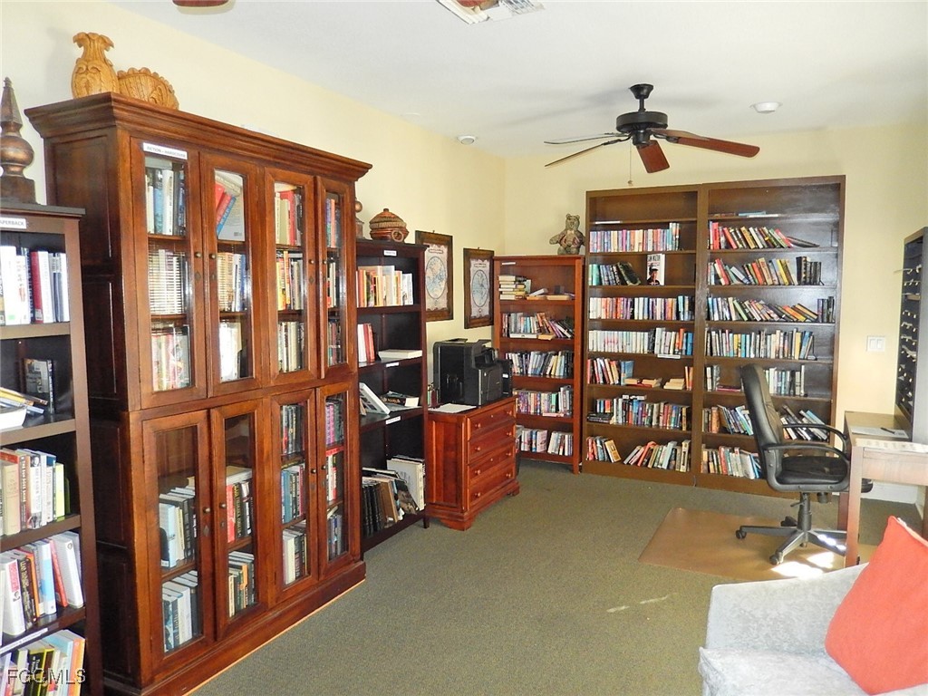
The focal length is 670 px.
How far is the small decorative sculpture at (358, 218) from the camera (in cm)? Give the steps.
Edge pixels: (357, 199), (359, 239)
True size: about 22.4 cm
Size in the image = sqrt((359 - 357)^2 + (239 - 199)^2) = 40 px
Distance = focal length * true size / size in the image = 670 * 22.4 / 40 = 375.2 cm
